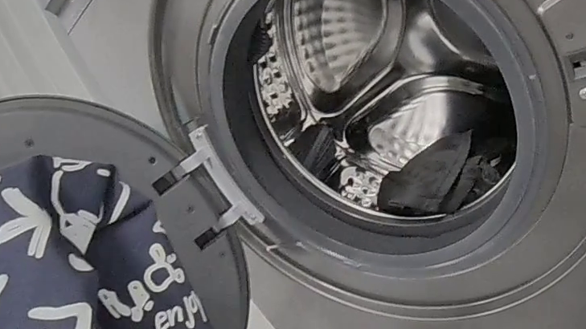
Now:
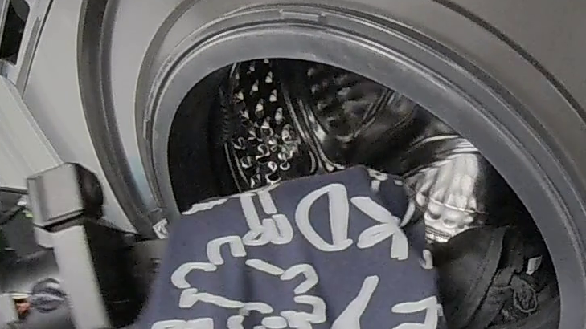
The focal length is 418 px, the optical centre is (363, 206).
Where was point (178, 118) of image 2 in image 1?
[242, 23]
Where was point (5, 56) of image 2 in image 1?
out of view
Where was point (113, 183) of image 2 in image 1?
[159, 96]
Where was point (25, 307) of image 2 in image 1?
moved
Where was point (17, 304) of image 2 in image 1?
moved
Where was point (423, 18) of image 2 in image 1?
out of view
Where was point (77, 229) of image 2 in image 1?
moved
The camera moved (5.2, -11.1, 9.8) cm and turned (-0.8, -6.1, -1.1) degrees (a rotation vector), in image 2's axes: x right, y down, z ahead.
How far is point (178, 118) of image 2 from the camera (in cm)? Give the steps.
Same point in image 1: (242, 23)
Lens distortion: too large to triangulate
Depth: about 25.2 cm
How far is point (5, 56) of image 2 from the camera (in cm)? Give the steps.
Same point in image 1: out of view, so can't triangulate
Depth: about 30.8 cm
